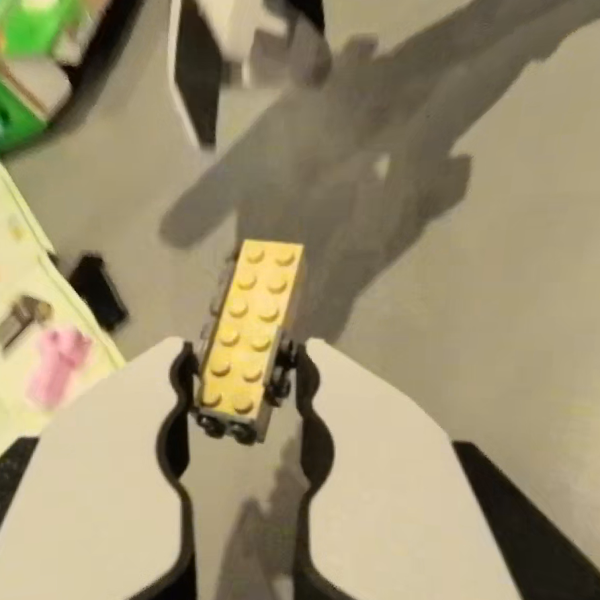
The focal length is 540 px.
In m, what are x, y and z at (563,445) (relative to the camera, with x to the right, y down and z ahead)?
(0.072, 0.042, 0.155)

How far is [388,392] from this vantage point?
0.356 ft

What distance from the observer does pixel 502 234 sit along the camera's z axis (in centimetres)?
20.4

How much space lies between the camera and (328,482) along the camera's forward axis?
0.083 metres

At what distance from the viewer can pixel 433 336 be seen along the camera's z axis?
0.633 ft

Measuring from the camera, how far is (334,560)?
0.069 metres

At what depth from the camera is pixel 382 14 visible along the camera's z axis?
0.318 metres

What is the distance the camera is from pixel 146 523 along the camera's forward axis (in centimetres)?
7.2

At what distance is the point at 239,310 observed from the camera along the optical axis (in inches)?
5.26

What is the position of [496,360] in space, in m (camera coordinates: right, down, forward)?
(0.061, 0.022, 0.178)

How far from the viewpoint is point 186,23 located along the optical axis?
7.21 inches
